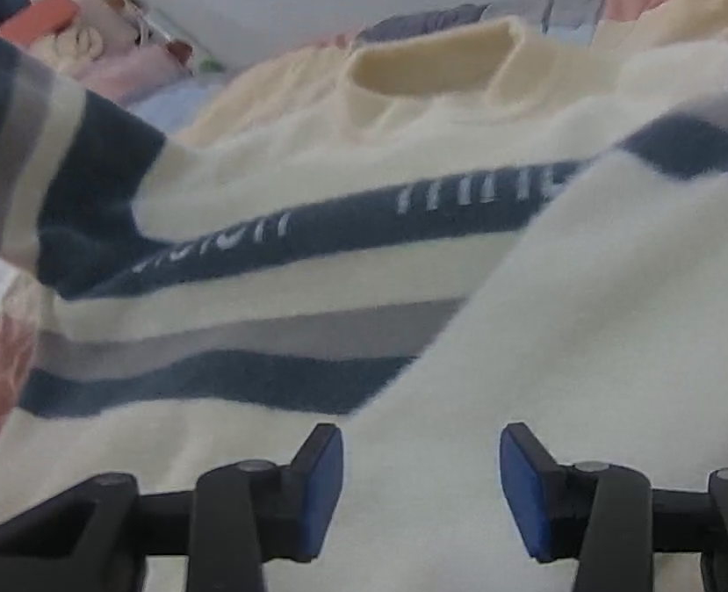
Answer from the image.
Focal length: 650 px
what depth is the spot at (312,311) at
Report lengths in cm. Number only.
30.8

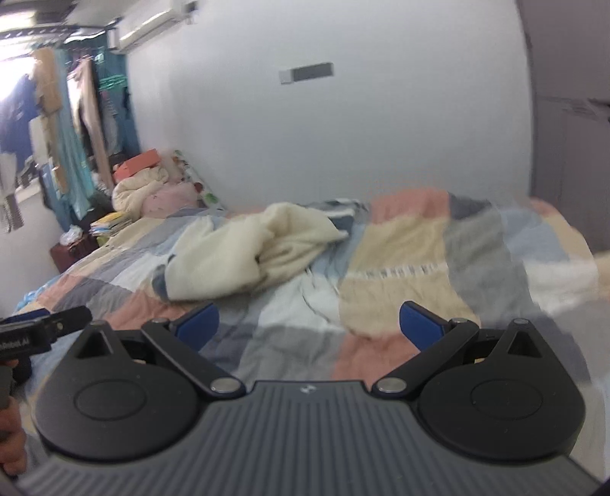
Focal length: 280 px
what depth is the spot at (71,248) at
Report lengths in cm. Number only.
159.9

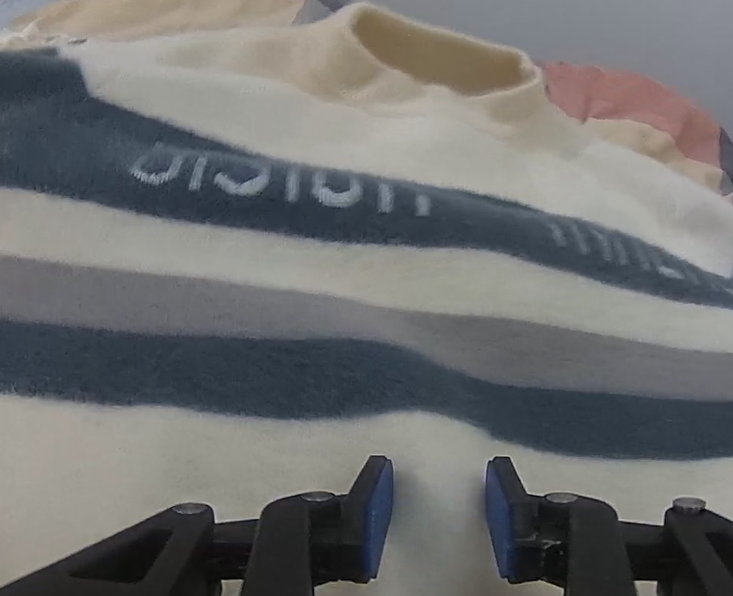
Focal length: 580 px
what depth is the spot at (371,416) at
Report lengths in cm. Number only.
19.0

